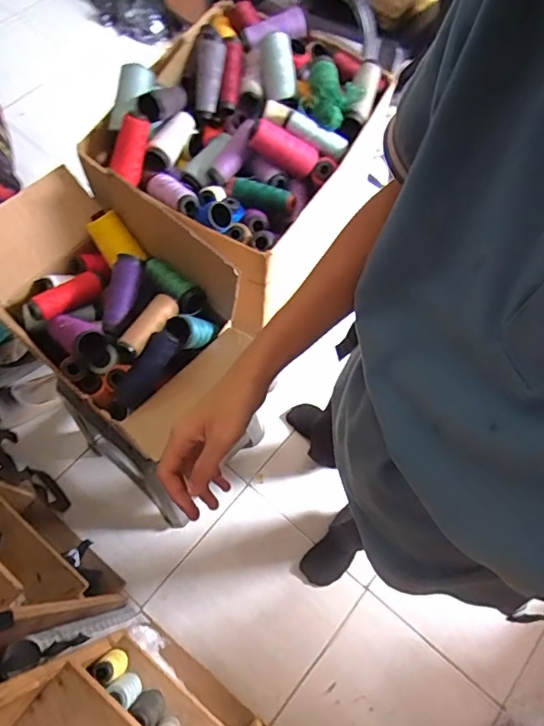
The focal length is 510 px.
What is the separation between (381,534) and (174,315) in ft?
1.35

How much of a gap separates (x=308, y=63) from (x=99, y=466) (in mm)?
1084

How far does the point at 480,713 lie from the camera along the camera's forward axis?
1.18m

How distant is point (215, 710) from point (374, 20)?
1.94 metres

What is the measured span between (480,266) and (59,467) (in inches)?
51.87

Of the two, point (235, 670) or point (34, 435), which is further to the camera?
point (34, 435)

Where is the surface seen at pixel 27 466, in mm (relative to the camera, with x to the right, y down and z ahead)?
(-652, 277, 1350)

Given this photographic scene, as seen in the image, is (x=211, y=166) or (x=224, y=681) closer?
(x=211, y=166)

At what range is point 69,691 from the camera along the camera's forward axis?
61.9 cm

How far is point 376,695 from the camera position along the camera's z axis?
46.98 inches

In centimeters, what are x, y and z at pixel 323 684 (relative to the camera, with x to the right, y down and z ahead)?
(12.2, 76.3, 120.0)

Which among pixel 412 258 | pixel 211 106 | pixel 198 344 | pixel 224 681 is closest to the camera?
pixel 412 258

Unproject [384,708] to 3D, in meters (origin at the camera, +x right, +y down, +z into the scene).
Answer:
(0.264, 0.809, 1.185)

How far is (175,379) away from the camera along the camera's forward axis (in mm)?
730

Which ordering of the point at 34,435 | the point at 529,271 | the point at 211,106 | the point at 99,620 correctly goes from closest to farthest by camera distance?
the point at 529,271
the point at 211,106
the point at 99,620
the point at 34,435

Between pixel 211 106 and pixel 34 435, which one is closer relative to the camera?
pixel 211 106

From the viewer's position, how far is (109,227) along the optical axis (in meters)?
0.80

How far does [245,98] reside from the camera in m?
0.84

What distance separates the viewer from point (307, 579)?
1.28m

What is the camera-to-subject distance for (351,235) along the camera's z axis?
18.80 inches

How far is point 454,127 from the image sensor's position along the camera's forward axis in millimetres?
291

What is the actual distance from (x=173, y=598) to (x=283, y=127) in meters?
1.09

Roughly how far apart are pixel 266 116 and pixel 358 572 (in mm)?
1082
